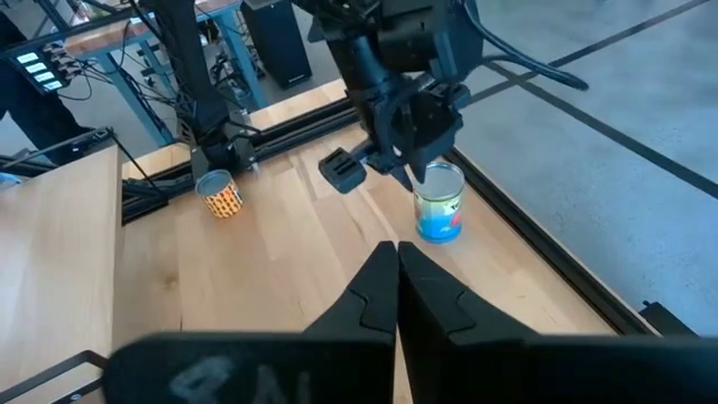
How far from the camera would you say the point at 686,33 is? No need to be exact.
The camera is 2.3 m from the point at 686,33.
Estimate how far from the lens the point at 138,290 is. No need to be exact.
Looks like 0.6 m.
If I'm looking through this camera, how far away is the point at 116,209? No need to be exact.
It's about 0.5 m away.
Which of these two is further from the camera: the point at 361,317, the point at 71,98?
The point at 71,98, by depth.
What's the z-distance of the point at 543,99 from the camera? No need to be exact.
Estimated at 2.1 m.
